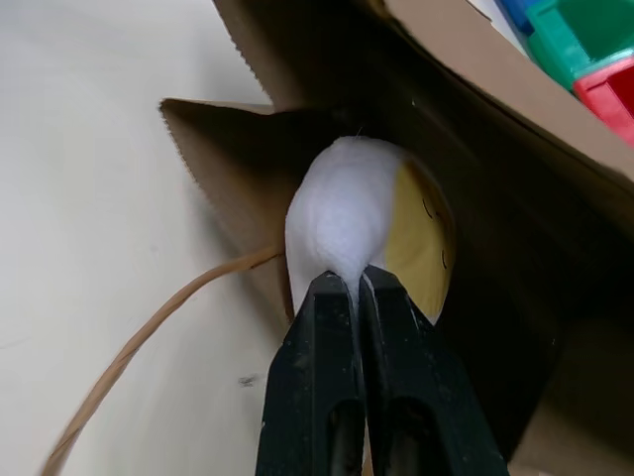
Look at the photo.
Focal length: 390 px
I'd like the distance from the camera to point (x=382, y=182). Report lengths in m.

0.119 m.

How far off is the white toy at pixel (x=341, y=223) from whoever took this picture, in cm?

9.8 cm.

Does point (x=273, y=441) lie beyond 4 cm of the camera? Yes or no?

Yes.

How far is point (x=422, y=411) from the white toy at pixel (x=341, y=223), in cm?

5.0 cm.

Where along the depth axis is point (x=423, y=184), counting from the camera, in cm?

13.8 cm.

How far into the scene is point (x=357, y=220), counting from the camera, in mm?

100 mm.

